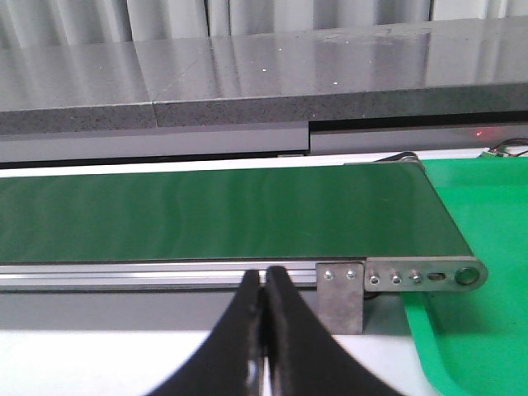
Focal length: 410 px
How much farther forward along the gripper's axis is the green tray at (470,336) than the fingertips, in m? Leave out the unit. 0.148
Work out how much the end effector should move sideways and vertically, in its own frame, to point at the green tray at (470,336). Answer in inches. right: 5.9, down: 5.4
